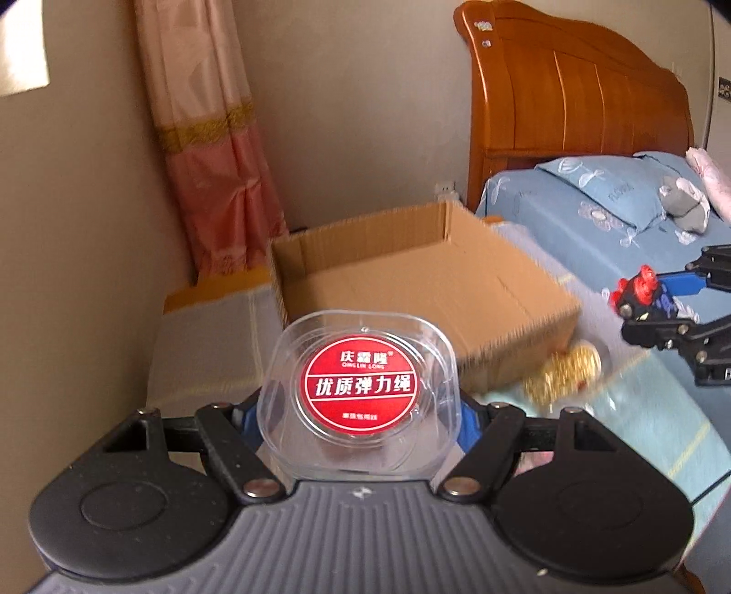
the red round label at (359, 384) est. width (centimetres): 4.0
